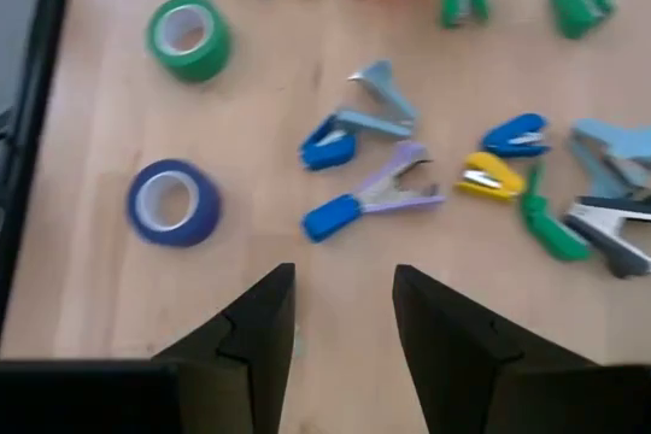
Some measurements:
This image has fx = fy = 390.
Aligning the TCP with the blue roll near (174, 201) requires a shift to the left.
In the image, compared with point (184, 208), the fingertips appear lower.
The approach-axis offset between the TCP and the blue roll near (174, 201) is 0.18 m.
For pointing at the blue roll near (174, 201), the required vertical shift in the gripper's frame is down.
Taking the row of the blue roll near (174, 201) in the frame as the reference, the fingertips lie below it.
